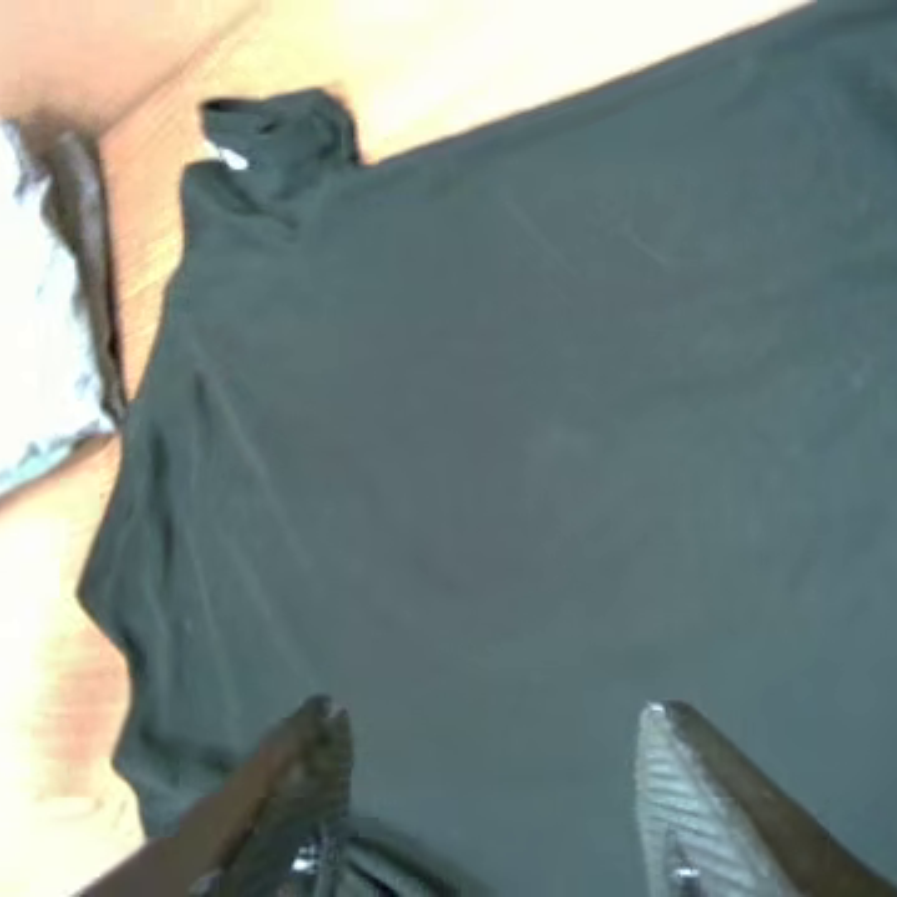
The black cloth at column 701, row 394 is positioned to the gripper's right.
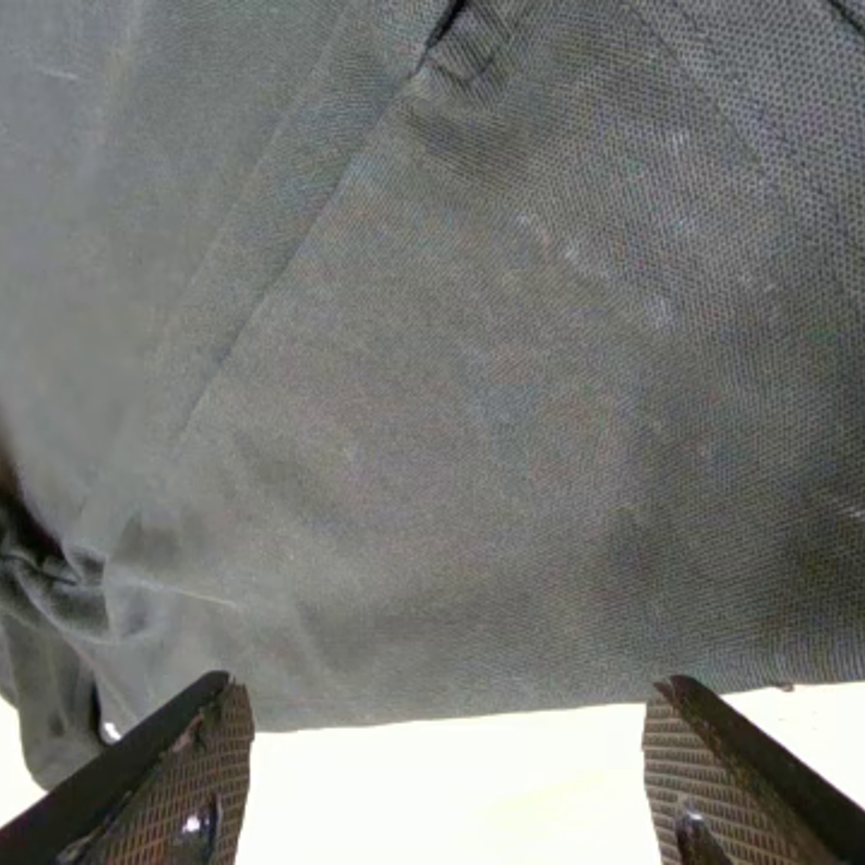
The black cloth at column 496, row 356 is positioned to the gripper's right.
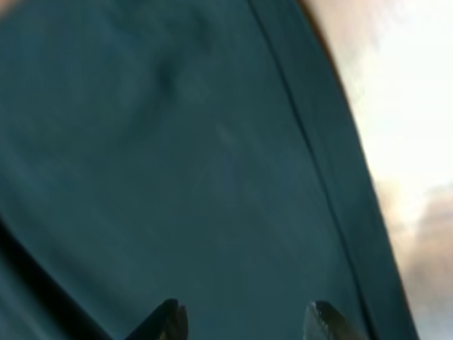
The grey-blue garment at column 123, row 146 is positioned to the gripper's left.
